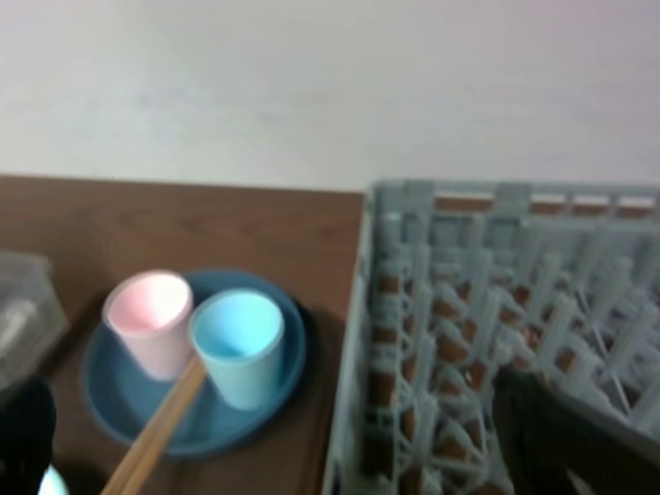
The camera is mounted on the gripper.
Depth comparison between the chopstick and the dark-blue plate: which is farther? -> the dark-blue plate
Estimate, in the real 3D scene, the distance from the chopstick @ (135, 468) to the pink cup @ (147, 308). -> 152 millimetres
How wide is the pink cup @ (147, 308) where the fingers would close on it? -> 69 millimetres
